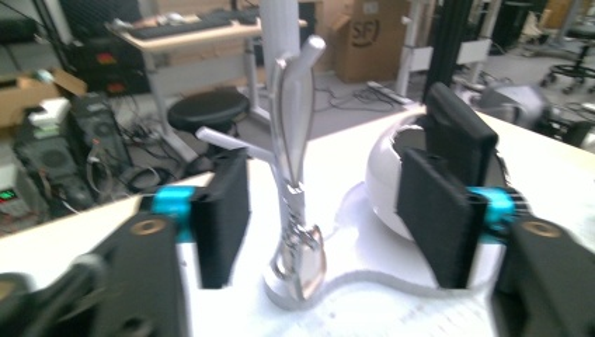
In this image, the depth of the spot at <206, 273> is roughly 0.081 m.
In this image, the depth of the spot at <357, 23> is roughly 2.336 m.
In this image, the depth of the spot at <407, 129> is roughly 0.287 m.
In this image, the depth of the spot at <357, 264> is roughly 0.279 m.
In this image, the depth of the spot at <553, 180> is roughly 0.402 m.
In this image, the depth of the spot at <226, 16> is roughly 1.540 m.
